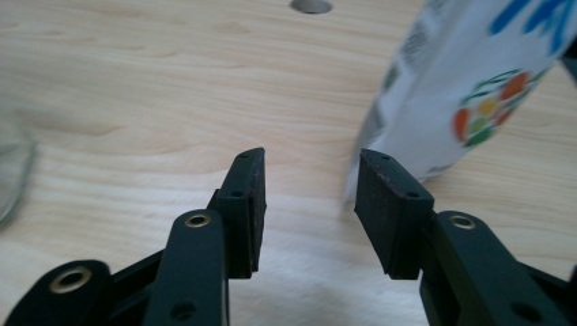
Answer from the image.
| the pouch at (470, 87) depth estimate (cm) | 11 |
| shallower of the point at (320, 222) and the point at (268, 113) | point at (320, 222) |
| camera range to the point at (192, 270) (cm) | 5 |
